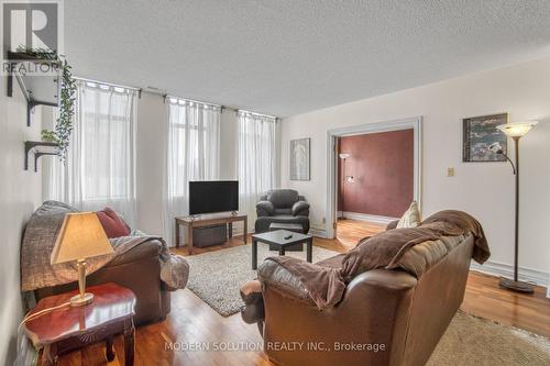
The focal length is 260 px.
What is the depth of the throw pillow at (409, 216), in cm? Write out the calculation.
Endpoints: (415, 201), (396, 228)
Real size ≈ 30.9 cm
Apparent size = √((415 − 396)² + (228 − 201)²) = 33 px
Distance from the camera = focal length × real size / apparent size = 260 × 30.9 / 33 = 243.5 cm
